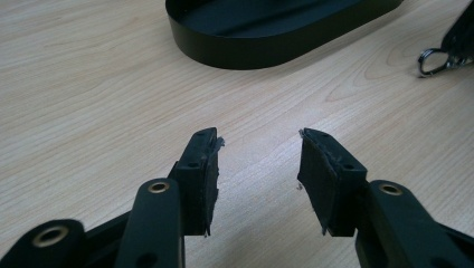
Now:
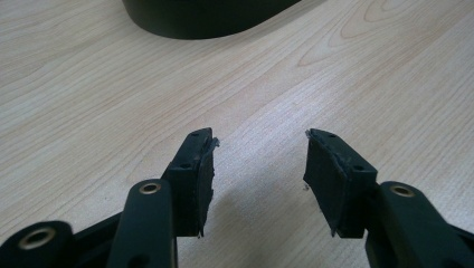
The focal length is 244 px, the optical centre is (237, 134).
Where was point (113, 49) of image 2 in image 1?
[162, 73]
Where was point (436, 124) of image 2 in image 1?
[451, 164]
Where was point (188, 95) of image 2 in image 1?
[228, 119]
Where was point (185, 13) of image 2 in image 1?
[229, 48]
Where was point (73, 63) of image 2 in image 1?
[127, 82]
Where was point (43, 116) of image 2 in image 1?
[102, 127]
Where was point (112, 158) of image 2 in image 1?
[162, 169]
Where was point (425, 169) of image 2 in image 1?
[440, 203]
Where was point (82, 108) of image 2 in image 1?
[135, 123]
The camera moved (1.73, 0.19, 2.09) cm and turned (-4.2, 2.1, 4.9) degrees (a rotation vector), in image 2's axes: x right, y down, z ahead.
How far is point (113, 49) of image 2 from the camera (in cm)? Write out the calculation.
Same point in image 1: (162, 73)
Lens distortion: small
With the camera's turn undone = (162, 73) rotated by (4.2, -2.1, -4.9) degrees = (145, 60)
Shift in x = 145 - 113 = 32 px
Pixels from centre = 145 - 237 = -92 px
Depth = (focal length · move right - pixels from centre · move ahead) / shift = (244 · 1.73 - (-92) · 2.09) / 32 = (422.12 - (-192.28)) / 32 = 614.4 / 32 = 19.2 cm
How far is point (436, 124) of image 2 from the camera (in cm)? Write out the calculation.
Same point in image 1: (451, 164)
Lens distortion: small
With the camera's turn undone = (451, 164) rotated by (4.2, -2.1, -4.9) degrees = (436, 128)
Shift in y = 128 - 124 = 4 px, too small to triangulate
Depth by eye ≈ 13.3 cm
